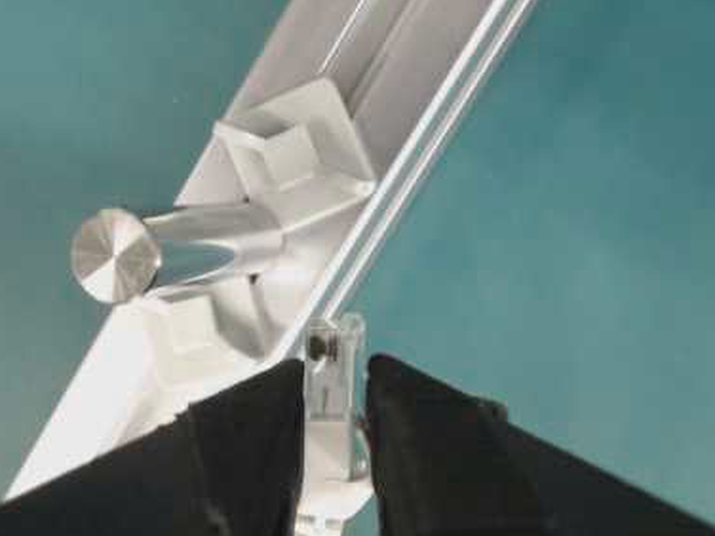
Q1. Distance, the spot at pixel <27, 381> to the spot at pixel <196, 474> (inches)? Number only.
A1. 6.3

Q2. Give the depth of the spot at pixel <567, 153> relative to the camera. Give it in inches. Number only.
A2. 8.5

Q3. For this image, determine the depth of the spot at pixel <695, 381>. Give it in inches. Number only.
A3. 8.4

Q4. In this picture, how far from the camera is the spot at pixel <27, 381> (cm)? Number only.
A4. 25.0

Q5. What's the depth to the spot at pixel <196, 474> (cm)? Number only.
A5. 9.9

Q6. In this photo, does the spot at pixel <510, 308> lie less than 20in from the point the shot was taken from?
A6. Yes.

